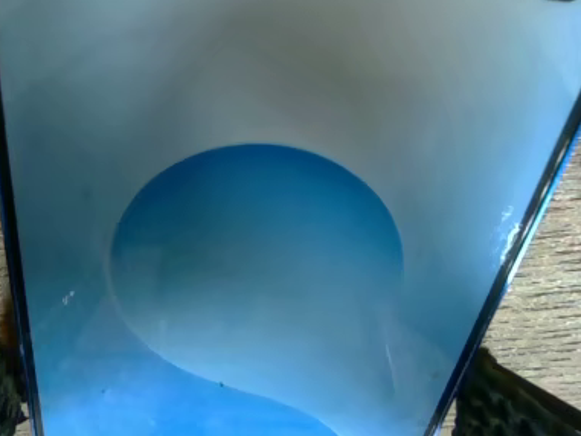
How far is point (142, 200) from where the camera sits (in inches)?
2.62

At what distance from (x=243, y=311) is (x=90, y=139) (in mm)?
34

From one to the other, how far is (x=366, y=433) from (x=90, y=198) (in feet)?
0.21

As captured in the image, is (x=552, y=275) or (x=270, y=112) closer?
(x=270, y=112)

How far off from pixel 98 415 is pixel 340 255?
0.174 ft

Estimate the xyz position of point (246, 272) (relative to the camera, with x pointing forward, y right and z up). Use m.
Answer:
(0.073, -0.007, -0.008)

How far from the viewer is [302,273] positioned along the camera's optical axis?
0.244ft

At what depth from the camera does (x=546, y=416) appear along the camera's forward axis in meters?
0.07

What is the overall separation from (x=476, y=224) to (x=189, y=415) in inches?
2.29

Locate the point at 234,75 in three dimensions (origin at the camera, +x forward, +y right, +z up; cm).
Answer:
(5.9, -0.7, 1.7)

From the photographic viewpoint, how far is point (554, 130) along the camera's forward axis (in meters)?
0.07

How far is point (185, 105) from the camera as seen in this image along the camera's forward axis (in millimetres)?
60

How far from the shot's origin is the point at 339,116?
0.06m

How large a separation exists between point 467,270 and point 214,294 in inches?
1.50

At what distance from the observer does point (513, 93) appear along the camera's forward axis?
0.06m

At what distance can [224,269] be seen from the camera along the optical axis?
73 mm

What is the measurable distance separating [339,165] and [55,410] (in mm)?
67

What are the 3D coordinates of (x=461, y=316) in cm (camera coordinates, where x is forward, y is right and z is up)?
(8.1, 2.7, -1.5)

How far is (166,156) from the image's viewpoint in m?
0.06

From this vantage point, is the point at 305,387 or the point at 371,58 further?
the point at 305,387

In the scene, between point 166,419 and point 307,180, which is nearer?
point 307,180
